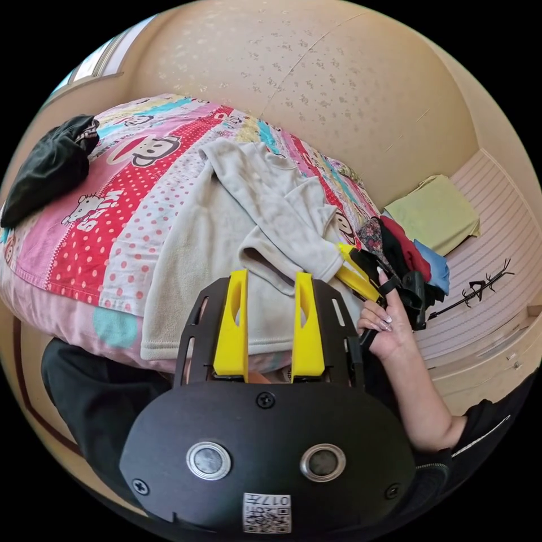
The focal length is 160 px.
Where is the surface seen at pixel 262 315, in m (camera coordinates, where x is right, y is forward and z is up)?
(-0.015, 0.224, -0.054)

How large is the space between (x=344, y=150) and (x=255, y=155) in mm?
1457

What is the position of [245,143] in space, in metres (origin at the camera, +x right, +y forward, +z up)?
(-0.101, 0.458, 0.486)

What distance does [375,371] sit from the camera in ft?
1.245

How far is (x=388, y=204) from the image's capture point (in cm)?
187.6

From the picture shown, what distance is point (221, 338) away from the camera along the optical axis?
0.074 metres

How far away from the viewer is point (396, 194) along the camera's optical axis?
1.710m

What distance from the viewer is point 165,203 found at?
21.6 cm

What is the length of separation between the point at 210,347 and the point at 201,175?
315mm

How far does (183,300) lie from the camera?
0.173 meters

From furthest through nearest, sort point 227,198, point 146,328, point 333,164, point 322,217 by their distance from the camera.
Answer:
point 333,164
point 322,217
point 227,198
point 146,328

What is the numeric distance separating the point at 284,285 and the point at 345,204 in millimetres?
738

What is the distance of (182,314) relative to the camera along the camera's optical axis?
0.546 ft

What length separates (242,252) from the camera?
243 millimetres

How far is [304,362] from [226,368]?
1.39 inches

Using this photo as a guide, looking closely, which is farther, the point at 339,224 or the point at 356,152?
the point at 356,152

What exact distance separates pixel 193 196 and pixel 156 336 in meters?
0.217

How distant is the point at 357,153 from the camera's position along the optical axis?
1281 millimetres

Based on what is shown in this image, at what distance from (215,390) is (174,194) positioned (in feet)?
1.023

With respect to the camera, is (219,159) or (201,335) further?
(219,159)

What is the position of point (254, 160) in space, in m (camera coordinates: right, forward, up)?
(-0.062, 0.444, 0.384)

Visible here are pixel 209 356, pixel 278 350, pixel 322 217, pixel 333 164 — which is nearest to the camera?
pixel 209 356

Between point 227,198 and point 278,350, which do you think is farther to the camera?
point 227,198
